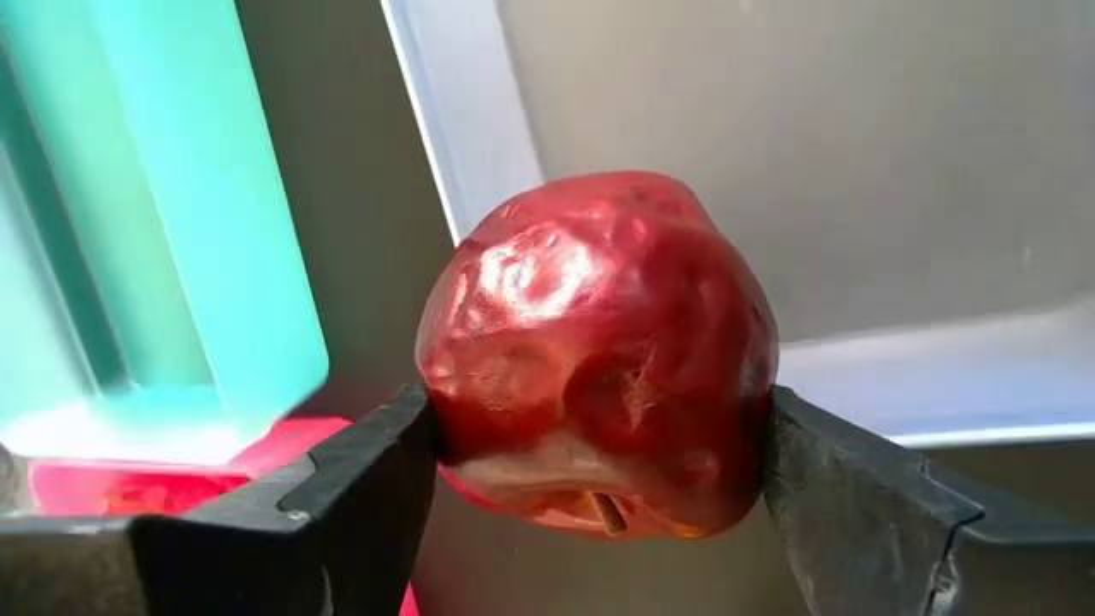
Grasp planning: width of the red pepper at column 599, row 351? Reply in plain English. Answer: In reality, the red pepper at column 599, row 351 is 0.064 m wide.
